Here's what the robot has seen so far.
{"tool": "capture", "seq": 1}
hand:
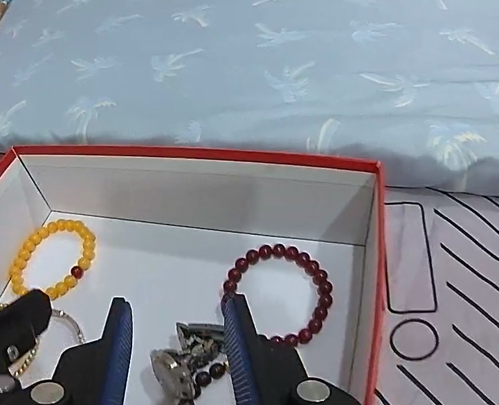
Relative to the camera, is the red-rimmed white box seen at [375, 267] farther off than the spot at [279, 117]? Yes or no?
No.

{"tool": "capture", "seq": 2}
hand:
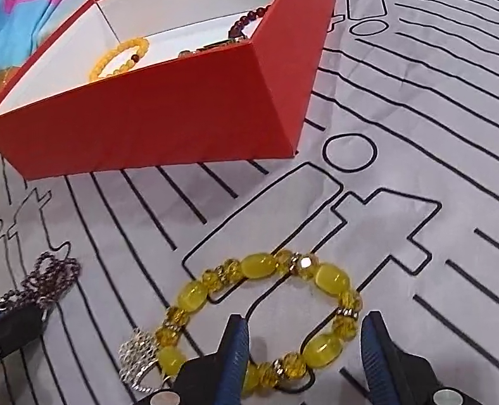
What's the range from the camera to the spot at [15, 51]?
I'd say 44.0cm.

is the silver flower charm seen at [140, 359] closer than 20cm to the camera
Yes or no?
Yes.

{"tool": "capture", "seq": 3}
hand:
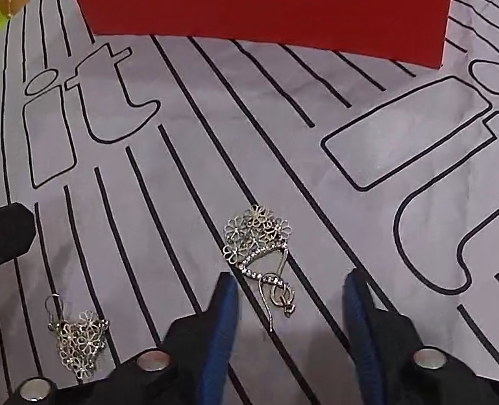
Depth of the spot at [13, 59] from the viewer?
Looks like 26.4cm.

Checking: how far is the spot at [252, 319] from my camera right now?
The camera is 13.2cm from the spot at [252, 319].

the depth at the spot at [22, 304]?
Maybe 15.3cm.

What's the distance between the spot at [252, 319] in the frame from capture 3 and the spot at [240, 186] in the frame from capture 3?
My estimate is 5.3cm.

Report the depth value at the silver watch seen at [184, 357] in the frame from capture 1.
Somewhere near 19.5cm.

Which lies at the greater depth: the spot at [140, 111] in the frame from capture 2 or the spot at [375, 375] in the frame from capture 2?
My answer is the spot at [140, 111] in the frame from capture 2.

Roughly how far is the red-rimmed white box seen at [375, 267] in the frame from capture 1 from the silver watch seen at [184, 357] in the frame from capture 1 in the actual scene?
roughly 9.8cm

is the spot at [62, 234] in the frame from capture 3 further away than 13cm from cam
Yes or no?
Yes.

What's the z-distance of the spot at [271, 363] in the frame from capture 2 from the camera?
Close to 13.4cm.

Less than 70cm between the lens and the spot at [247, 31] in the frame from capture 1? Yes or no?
Yes.

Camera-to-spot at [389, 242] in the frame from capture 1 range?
Roughly 24.5cm.

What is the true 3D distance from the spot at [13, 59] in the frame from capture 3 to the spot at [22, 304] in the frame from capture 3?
I'd say 20.9cm.

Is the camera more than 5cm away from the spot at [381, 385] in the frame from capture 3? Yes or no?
Yes.

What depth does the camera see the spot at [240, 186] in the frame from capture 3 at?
15.9cm, roughly.

